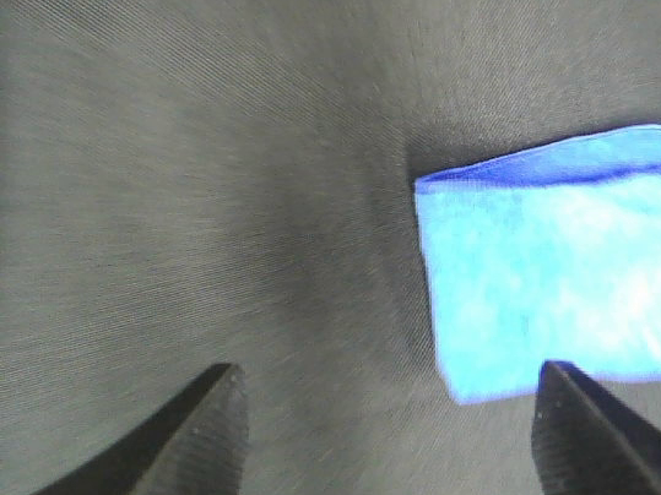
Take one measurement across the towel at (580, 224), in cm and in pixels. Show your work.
Real size ≈ 13.4 cm
Edges: (570, 139), (600, 377)
Size in pixels = √((600 - 570)² + (377 - 139)²) = 240 px
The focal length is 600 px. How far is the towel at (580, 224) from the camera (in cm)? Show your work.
Depth = focal length · real size / size in pixels = 600 · 13.4 / 240 = 33.5 cm
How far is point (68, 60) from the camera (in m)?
0.310
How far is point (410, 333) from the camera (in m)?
0.344
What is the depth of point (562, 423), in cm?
10.5
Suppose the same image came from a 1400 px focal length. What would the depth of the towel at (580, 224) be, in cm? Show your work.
Depth = focal length · real size / size in pixels = 1400 · 13.4 / 240 = 78.2 cm
